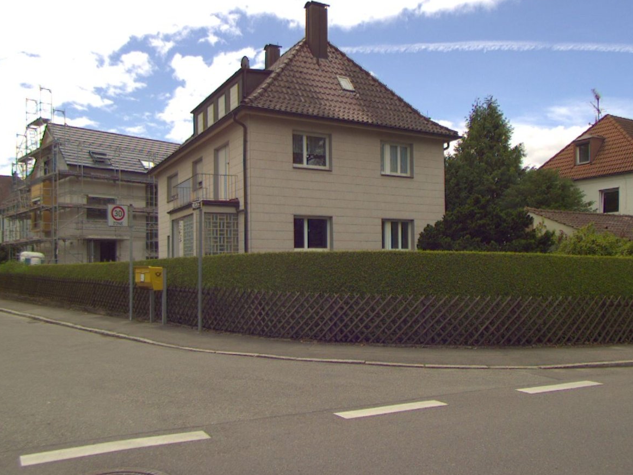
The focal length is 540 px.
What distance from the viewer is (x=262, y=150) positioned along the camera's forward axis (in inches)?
701

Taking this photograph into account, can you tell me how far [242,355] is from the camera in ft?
30.9

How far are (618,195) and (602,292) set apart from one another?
72.1ft

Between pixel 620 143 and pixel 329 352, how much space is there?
29127 millimetres

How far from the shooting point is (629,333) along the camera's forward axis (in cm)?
1144

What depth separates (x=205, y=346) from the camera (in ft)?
33.7

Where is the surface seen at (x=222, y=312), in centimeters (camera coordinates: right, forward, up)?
(-215, 1209, -163)

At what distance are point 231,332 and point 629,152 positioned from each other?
2790 centimetres

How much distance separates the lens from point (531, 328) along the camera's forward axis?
36.3ft

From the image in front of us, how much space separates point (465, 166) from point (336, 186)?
523 inches

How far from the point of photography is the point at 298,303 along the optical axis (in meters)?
11.2

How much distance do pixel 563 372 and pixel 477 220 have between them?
9.08 metres

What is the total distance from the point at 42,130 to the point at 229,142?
25.9 meters

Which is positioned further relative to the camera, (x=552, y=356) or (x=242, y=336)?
(x=242, y=336)

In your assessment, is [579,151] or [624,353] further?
[579,151]

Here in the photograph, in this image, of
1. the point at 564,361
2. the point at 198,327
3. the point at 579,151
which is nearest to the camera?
the point at 564,361

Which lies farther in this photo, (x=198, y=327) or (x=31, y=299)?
(x=31, y=299)

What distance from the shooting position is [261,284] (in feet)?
38.5

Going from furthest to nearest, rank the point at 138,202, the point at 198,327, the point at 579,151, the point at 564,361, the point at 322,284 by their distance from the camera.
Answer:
the point at 138,202, the point at 579,151, the point at 198,327, the point at 322,284, the point at 564,361

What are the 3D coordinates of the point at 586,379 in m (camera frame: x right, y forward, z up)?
(3.84, 7.79, -1.95)

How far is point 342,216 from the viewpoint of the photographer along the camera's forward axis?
19349mm

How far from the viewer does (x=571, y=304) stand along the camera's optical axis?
11.4m

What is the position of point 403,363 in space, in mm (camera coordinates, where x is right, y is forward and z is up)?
(1403, 8759, -1973)
